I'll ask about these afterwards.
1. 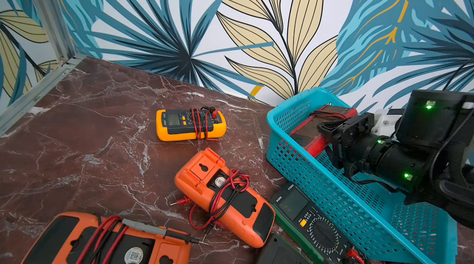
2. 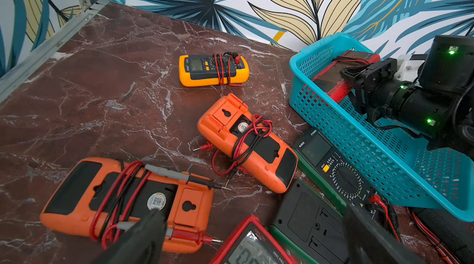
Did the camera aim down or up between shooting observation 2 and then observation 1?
up

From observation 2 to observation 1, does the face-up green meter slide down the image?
yes

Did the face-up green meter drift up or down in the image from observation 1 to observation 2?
up

